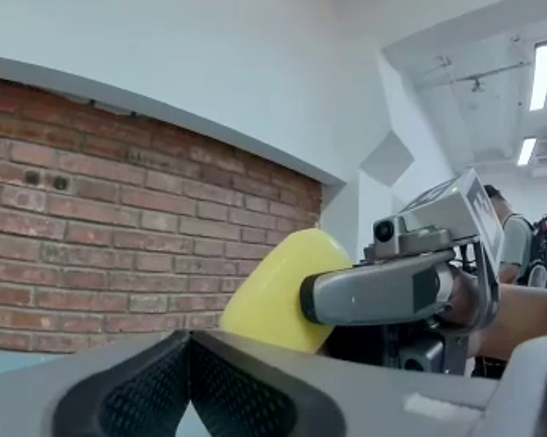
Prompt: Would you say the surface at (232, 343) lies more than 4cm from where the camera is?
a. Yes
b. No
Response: a

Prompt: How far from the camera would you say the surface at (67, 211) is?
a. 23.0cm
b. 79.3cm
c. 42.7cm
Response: c

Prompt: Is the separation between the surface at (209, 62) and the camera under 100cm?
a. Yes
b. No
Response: a

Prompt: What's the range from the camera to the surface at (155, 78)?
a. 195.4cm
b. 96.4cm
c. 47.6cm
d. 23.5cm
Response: c

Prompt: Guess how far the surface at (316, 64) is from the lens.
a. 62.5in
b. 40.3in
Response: b

